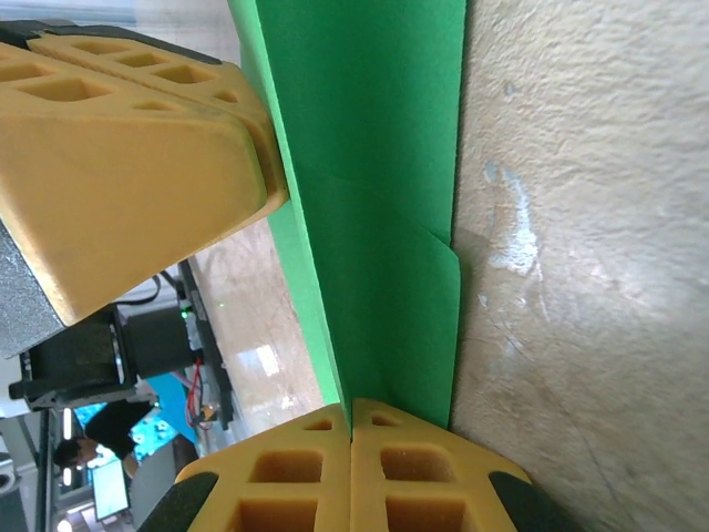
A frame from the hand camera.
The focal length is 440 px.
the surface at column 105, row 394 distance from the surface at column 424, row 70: 40.2 cm.
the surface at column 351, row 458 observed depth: 6.7 cm.
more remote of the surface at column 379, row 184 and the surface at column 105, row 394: The surface at column 105, row 394.
